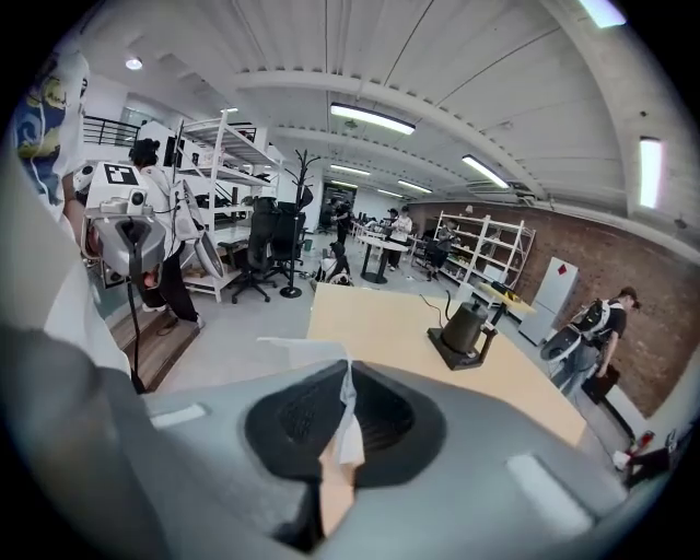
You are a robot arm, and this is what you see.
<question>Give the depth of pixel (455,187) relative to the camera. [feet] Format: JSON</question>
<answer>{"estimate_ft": 13.2}</answer>
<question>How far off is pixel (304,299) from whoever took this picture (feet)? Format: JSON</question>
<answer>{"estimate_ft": 6.9}</answer>
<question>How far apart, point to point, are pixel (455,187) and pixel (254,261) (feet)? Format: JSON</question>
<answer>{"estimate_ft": 17.6}</answer>
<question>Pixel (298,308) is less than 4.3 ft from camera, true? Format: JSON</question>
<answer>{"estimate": false}</answer>
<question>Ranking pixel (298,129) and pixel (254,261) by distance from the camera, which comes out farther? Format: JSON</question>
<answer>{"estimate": "pixel (298,129)"}</answer>
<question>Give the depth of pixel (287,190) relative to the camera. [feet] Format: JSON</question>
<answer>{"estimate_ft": 16.0}</answer>
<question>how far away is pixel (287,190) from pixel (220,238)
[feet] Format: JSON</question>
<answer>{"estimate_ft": 13.4}</answer>
